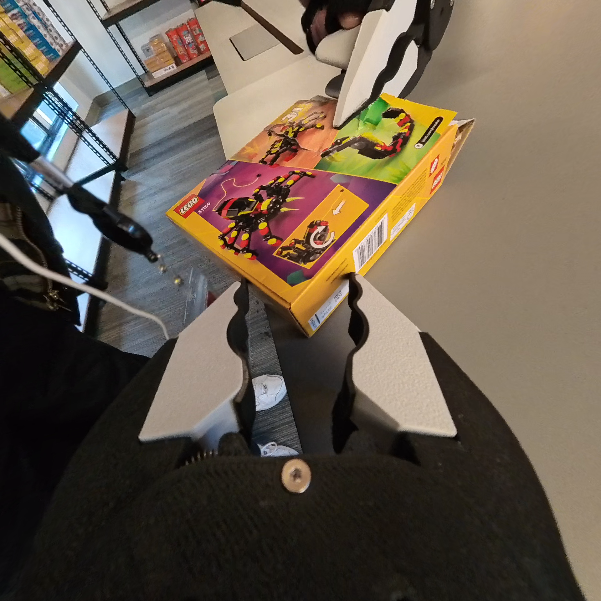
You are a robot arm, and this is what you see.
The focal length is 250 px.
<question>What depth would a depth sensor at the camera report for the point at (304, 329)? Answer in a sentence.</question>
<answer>The depth is 14.5 centimeters.</answer>
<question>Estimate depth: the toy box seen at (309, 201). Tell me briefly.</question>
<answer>Around 15.4 centimeters.</answer>
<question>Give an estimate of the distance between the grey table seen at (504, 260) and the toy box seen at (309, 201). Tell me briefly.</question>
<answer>~12.3 centimeters</answer>
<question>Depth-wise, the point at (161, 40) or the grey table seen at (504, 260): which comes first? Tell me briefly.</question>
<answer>Should be the grey table seen at (504, 260).</answer>
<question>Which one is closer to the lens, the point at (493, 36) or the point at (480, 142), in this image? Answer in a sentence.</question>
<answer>It's the point at (480, 142).</answer>
